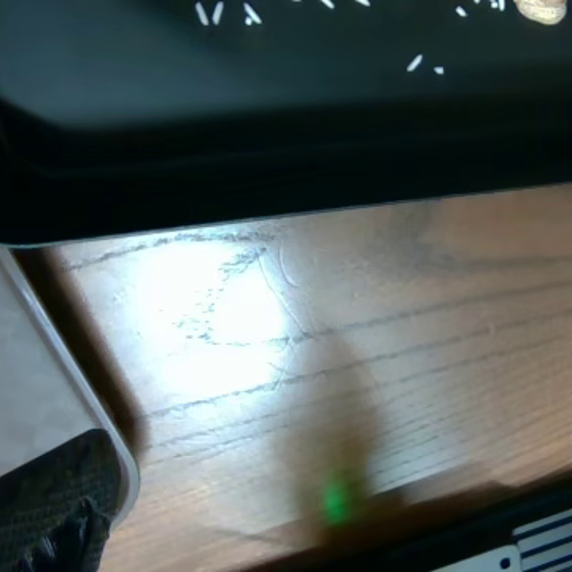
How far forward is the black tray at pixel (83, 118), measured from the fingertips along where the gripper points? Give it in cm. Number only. 10.4
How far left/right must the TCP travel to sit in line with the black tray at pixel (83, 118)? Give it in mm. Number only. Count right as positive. -93
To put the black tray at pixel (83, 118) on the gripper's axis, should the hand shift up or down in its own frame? up
